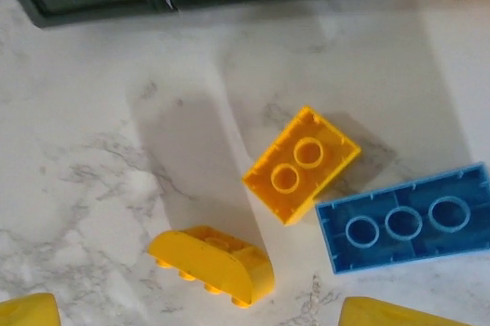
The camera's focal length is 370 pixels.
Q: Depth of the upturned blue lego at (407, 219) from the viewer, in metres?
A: 0.148 metres
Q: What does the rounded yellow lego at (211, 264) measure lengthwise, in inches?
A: 2.5 inches
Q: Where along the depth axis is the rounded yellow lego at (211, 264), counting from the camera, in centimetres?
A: 17.8 centimetres
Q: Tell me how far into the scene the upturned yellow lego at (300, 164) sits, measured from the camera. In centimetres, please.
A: 16.8 centimetres
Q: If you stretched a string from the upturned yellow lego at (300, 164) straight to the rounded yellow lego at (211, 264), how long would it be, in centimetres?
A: 6.4 centimetres
